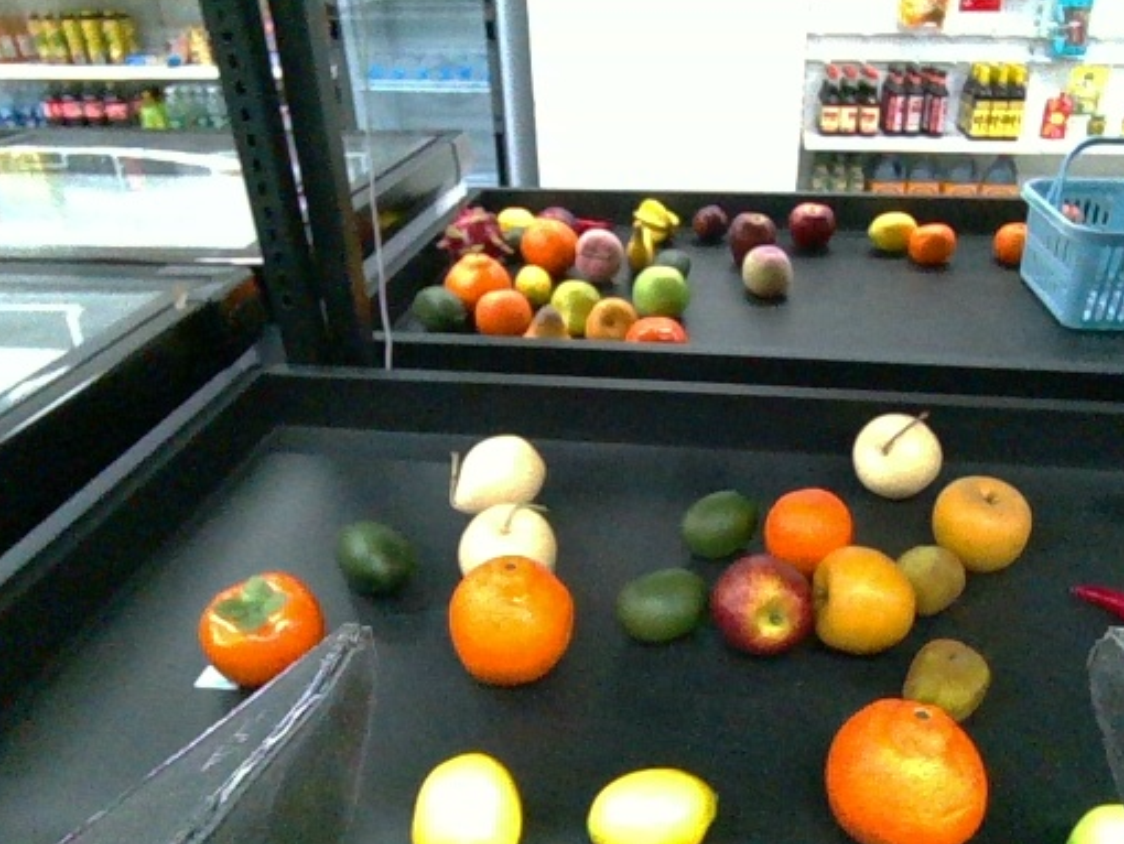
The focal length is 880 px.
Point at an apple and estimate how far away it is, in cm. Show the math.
Location: (763, 600)
Endpoints: (762, 554), (762, 655)
Apparent span = 655 - 554 = 101 px
Real span ≈ 8.3 cm
Depth = focal length · real span / apparent span = 880 · 8.3 / 101 = 72.3 cm
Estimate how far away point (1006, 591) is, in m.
0.784
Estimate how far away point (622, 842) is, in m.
0.543
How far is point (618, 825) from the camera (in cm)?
54.7
